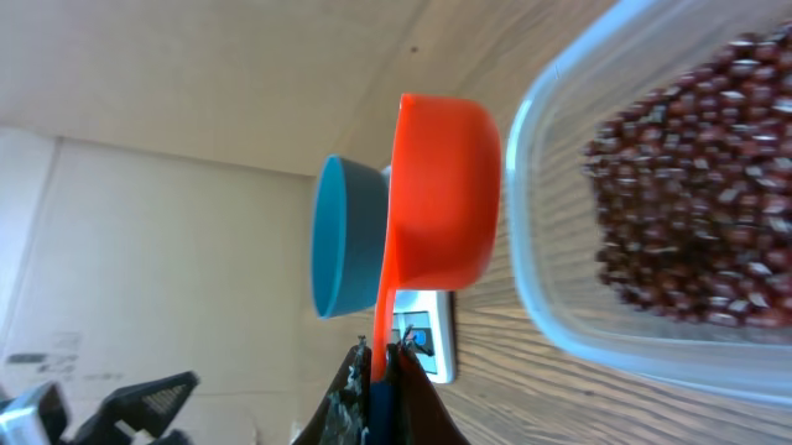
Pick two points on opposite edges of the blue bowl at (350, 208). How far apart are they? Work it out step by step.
Physical size ≈ 14.1 cm
Edge pixels: (341, 314), (355, 163)
Size in pixels = sqrt((355 - 341)^2 + (314 - 163)^2) = 152 px
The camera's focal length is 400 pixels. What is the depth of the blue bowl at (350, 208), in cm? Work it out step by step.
Depth = focal length * physical size / size in pixels = 400 * 14.1 / 152 = 37.1 cm
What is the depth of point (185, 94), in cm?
71.7
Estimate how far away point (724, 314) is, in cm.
13.4
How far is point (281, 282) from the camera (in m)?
1.15
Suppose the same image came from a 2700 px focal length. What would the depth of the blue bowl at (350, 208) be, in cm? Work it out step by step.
Depth = focal length * physical size / size in pixels = 2700 * 14.1 / 152 = 250.5 cm
